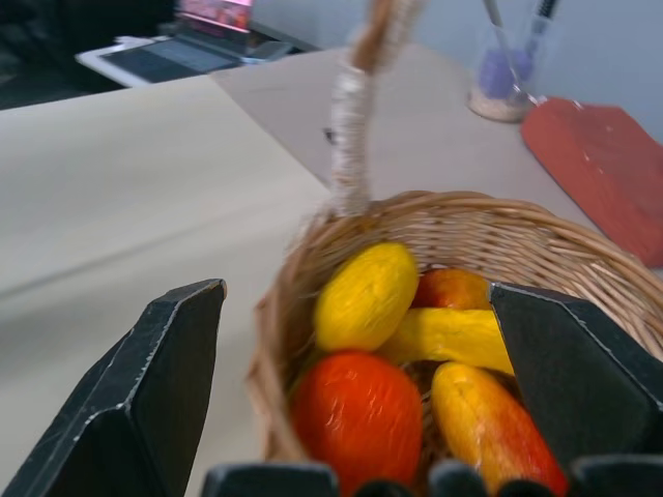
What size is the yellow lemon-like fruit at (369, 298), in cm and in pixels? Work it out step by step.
Actual span ≈ 7.2 cm
Edges: (323, 350), (410, 252)
Span in the image = sqrt((410 - 323)^2 + (350 - 252)^2) = 131 px
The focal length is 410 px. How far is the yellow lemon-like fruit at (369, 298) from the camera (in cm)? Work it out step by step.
Distance = focal length * actual span / span in the image = 410 * 7.2 / 131 = 22.5 cm
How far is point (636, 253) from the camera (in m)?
0.356
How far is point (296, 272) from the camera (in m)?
0.191
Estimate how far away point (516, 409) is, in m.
0.192
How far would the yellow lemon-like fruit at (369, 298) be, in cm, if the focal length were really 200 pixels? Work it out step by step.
Distance = focal length * actual span / span in the image = 200 * 7.2 / 131 = 11.0 cm
